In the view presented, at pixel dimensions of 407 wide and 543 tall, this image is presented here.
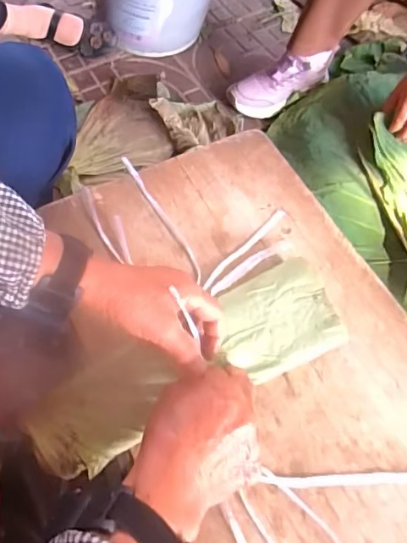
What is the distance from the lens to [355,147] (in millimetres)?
935

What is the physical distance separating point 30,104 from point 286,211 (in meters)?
0.334

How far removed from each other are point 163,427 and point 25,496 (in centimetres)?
34.9

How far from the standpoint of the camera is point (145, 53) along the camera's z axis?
1.013m

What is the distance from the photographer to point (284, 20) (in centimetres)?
114.7

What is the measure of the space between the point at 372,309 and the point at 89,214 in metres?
0.323

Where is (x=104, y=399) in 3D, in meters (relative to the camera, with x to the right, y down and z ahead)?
(-0.092, 0.103, 0.438)

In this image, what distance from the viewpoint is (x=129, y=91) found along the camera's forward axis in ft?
3.107

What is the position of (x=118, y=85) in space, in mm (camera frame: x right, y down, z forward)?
(-183, -401, 957)

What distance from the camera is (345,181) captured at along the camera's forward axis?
903 millimetres

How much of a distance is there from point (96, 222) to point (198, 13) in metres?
0.611

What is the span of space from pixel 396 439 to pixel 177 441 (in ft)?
0.846

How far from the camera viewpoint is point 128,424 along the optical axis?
43.6 centimetres

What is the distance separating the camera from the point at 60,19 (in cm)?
88.8

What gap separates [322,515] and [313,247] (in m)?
0.256

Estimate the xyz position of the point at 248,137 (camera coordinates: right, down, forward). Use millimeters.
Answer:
(53, -185, 643)

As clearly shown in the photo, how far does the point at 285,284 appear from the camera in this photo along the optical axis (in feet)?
1.768

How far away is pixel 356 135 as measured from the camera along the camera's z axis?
0.942m
